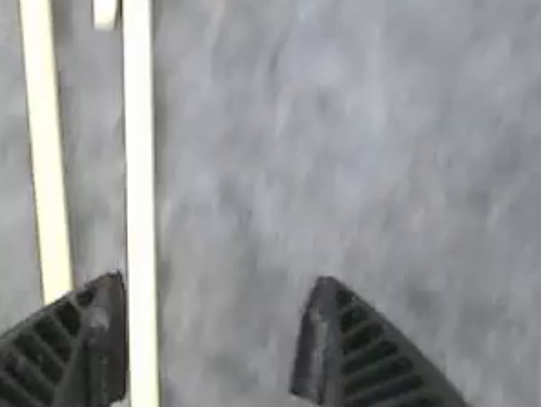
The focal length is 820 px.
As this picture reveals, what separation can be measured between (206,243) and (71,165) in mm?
33

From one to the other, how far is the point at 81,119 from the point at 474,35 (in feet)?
0.290

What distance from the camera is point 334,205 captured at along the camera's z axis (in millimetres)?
179

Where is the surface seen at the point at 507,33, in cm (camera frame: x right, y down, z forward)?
(5.2, -3.8, 18.8)

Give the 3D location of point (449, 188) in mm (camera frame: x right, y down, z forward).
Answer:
(39, -3, 185)

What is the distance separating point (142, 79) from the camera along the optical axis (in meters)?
0.168

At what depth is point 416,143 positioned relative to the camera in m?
0.183

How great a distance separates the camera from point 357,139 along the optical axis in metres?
0.180

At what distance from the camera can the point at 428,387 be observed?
0.108 metres

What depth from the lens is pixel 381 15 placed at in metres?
0.181

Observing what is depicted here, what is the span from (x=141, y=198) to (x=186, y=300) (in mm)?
23

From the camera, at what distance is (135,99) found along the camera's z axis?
0.168 meters

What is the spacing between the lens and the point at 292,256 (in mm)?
177

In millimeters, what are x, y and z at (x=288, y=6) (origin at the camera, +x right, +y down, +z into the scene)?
(4, -42, 176)

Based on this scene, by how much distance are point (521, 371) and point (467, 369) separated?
1.3 centimetres

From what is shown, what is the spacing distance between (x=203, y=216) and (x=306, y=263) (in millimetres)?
25

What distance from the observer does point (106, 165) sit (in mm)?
168

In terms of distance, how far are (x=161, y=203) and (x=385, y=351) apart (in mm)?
69
